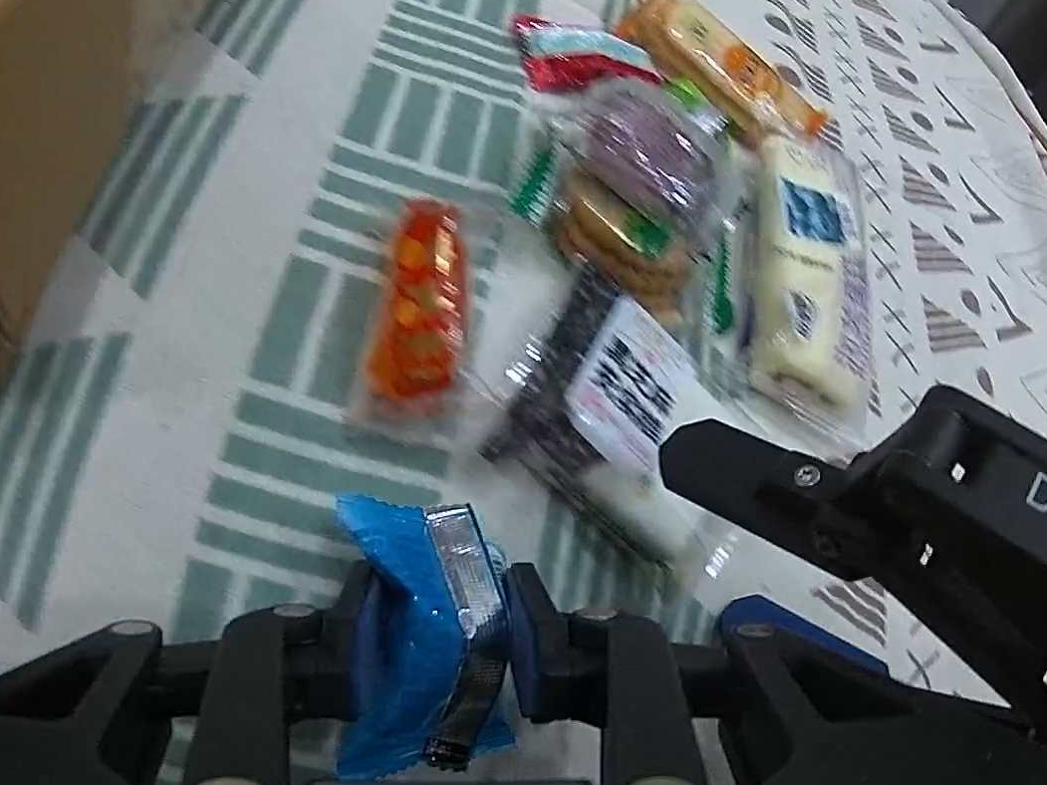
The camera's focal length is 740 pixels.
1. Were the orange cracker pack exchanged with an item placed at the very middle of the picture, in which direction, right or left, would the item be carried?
right
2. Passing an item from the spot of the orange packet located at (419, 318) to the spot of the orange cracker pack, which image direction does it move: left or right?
right
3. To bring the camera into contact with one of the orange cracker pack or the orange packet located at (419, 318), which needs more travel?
the orange cracker pack
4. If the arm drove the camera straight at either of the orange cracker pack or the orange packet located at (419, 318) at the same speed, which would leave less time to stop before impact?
the orange packet
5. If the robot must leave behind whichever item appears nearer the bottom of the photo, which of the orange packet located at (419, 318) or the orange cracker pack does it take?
the orange cracker pack
